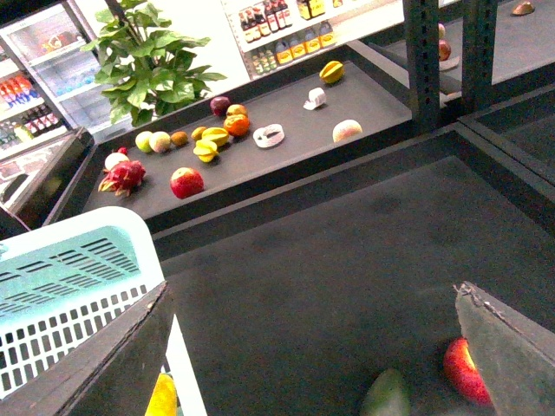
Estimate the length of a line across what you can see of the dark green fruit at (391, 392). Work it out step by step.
Real size ≈ 5.2 cm
Opposite edges: (367, 392), (408, 392)
Apparent size = 408 - 367 = 41 px
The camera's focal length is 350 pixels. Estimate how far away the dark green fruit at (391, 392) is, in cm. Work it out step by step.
Depth = focal length * real size / apparent size = 350 * 5.2 / 41 = 44.4 cm
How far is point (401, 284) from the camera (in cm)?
59.0
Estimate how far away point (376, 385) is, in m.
0.442
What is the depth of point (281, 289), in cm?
66.1
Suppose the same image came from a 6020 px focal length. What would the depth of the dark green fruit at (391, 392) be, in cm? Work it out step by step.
Depth = focal length * real size / apparent size = 6020 * 5.2 / 41 = 763.5 cm
